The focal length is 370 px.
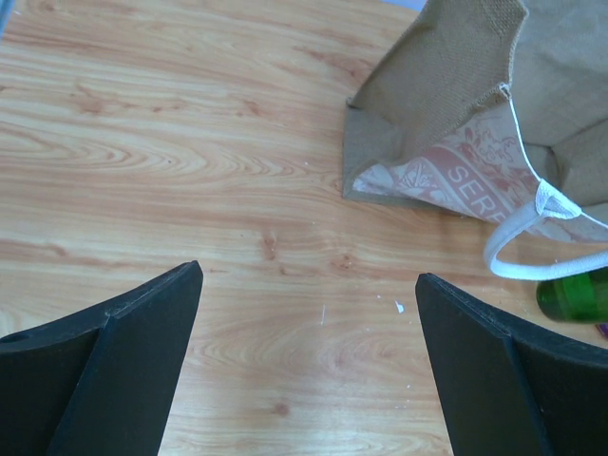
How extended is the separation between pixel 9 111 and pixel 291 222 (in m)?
0.327

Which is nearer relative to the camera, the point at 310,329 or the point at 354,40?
the point at 310,329

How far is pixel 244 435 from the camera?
1.169 ft

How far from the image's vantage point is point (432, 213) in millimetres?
485

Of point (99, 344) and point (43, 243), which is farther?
point (43, 243)

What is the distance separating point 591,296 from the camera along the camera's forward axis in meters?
0.421

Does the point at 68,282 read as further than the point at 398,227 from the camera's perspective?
No

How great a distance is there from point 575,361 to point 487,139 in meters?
0.259

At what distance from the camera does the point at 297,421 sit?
1.218 ft

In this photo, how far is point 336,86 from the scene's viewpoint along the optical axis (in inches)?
20.07

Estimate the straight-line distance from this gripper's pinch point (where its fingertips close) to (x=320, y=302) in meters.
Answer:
0.271

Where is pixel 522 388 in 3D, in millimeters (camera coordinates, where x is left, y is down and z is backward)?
(-44, 32, -75)

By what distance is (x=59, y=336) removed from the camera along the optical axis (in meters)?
0.075

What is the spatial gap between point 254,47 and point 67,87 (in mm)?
231

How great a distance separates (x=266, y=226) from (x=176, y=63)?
0.239m

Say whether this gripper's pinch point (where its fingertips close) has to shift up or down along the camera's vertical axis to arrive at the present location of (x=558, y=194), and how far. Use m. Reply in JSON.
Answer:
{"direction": "up", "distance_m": 0.044}

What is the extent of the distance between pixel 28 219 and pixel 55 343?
1.248 feet

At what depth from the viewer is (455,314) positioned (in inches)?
4.34

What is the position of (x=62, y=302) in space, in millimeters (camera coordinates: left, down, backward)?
(239, 69, -353)

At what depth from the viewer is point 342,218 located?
451 millimetres

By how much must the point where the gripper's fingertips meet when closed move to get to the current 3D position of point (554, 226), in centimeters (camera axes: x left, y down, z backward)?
(-20.3, -2.2, -15.4)

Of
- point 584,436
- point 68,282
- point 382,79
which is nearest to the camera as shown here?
point 584,436

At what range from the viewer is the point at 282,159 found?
1.497 feet

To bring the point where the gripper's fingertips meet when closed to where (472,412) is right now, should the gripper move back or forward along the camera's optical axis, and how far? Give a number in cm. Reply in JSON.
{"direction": "back", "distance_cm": 5.2}

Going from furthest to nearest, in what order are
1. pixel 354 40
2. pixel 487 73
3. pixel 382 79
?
pixel 354 40 > pixel 382 79 > pixel 487 73

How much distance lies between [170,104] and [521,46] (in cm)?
41.2

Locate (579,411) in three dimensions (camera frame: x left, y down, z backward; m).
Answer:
(-0.044, 0.029, -0.060)
